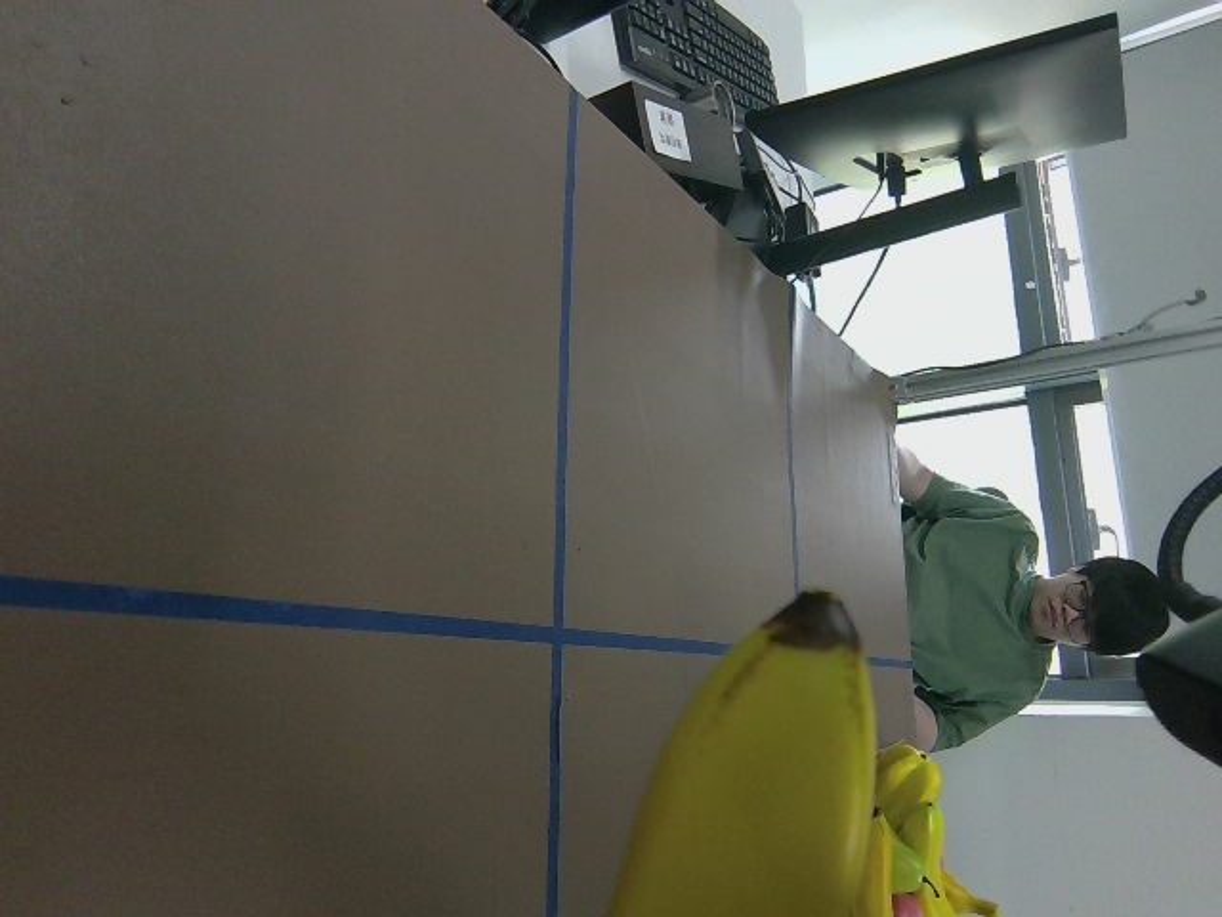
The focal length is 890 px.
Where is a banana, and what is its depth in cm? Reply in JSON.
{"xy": [753, 820], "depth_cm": 12.6}
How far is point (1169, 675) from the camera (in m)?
0.171
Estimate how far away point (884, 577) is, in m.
1.164
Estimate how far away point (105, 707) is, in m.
0.324
